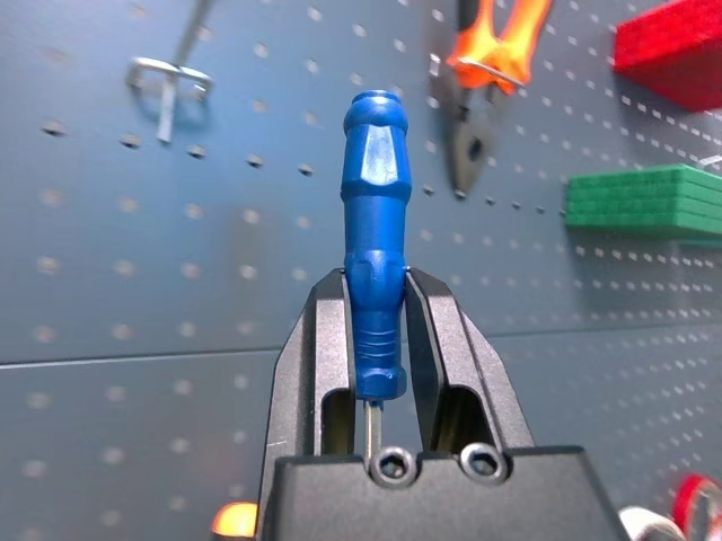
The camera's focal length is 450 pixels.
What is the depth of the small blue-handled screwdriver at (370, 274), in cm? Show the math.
Actual size ≈ 1.6 cm
Endpoints: (345, 274), (404, 274)
Size in the image = 404 - 345 = 59 px
Distance from the camera = focal length × actual size / size in the image = 450 × 1.6 / 59 = 12.2 cm
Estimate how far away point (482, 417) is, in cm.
8.0
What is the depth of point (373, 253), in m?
0.12
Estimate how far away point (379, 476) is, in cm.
6.2
